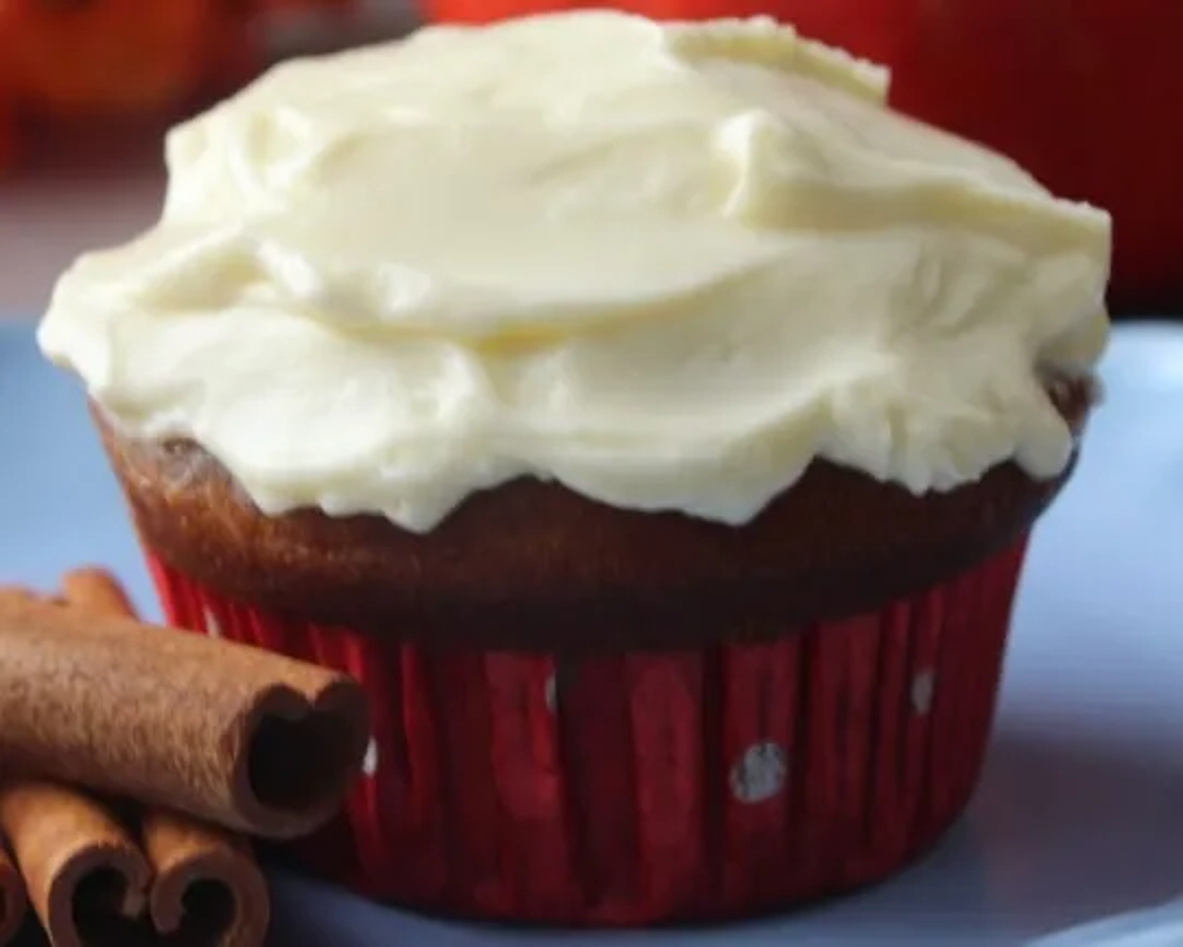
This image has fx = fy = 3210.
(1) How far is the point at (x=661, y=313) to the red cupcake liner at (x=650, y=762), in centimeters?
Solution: roughly 3 cm
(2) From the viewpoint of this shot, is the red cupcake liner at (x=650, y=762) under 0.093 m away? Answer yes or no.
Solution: no
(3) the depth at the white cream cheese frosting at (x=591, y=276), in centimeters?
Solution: Maybe 22 cm.
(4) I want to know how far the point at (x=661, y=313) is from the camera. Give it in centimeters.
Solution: Around 22 cm.
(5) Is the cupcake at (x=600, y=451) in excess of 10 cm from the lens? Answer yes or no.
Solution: yes
